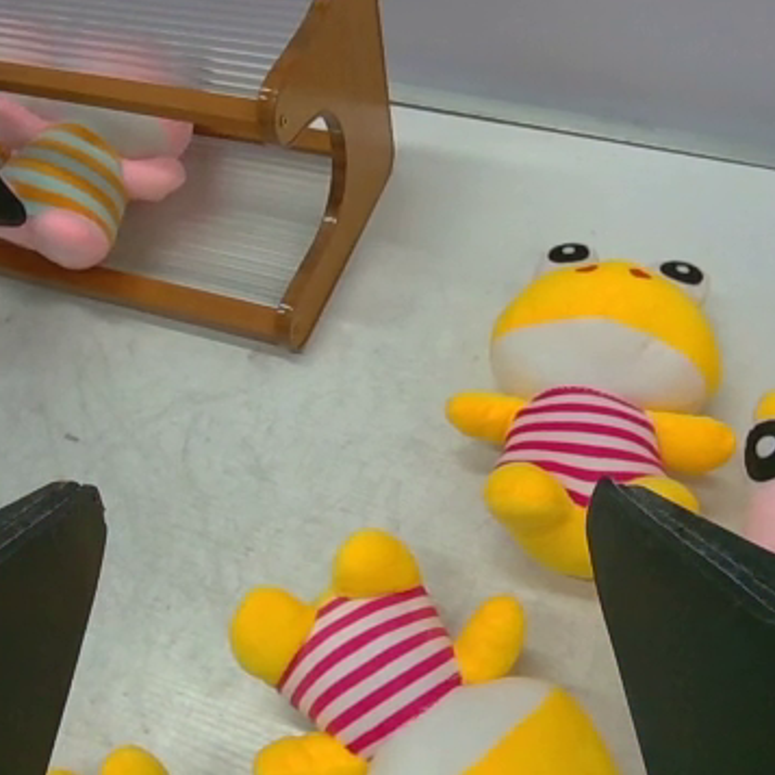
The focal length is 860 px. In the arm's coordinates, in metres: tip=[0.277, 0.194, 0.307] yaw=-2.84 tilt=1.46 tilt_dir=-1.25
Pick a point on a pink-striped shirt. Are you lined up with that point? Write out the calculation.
Pink-striped shirt: at (376, 665)
Where the gripper would land, going straight down: (430, 749)
Offset right in the picture ≈ -0.022 m
Offset up in the picture ≈ 0.037 m
Picture right, in the arm's axes = (cos(yaw), sin(yaw)) = (cos(-2.84), sin(-2.84)) = (-0.955, -0.297)
Picture up, in the arm's axes = (-sin(yaw), cos(yaw)) = (0.297, -0.955)
Move = offset right × picture right + offset up × picture up = -0.022 × (-0.955, -0.297) + 0.037 × (0.297, -0.955) = (0.032, -0.029) m
Target = tip + move = (0.277, 0.194) + (0.032, -0.029) = (0.309, 0.165) m
Length of the move = √(0.032² + (-0.029)²) = 0.043 m
Lined up (within 0.02 m)? 0.043 ≥ 0.02, so no
